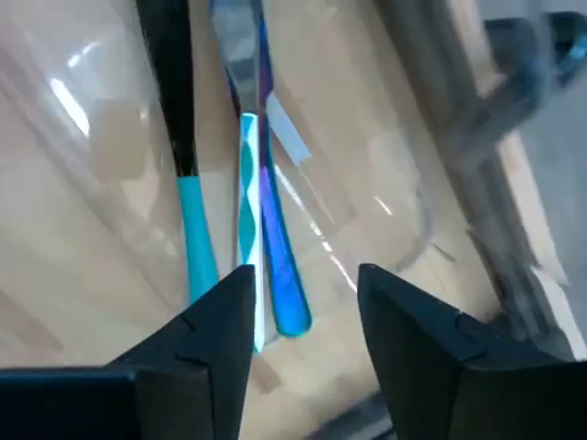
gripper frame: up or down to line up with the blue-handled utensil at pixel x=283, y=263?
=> Move the gripper down.
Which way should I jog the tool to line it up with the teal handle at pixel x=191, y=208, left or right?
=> The answer is left.
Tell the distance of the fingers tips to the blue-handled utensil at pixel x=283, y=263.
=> About 92 millimeters straight-line.
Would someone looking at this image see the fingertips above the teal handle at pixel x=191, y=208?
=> No.
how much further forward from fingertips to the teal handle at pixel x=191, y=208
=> 75 millimeters from the fingertips.
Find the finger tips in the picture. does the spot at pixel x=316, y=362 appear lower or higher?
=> In the picture, the spot at pixel x=316, y=362 appears lower than the finger tips.
